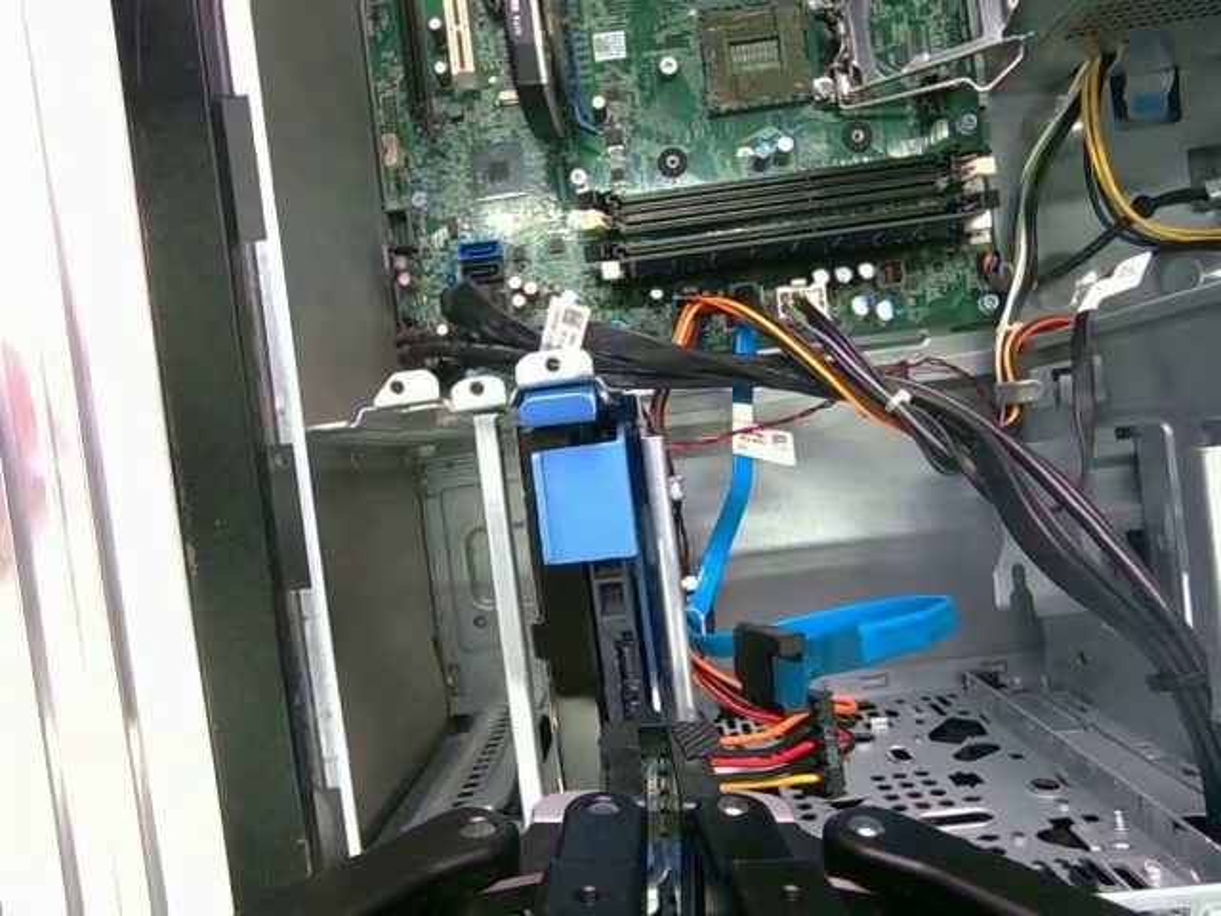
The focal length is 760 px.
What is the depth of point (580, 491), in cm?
17.3
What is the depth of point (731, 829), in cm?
10.8
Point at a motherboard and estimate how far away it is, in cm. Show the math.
Position in the image: (630, 157)
Edge pixels: (382, 167), (993, 167)
Size in the image = 993 - 382 = 611 px
True size ~ 24.3 cm
Depth = focal length * true size / size in the image = 760 * 24.3 / 611 = 30.2 cm
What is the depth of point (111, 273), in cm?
34.4
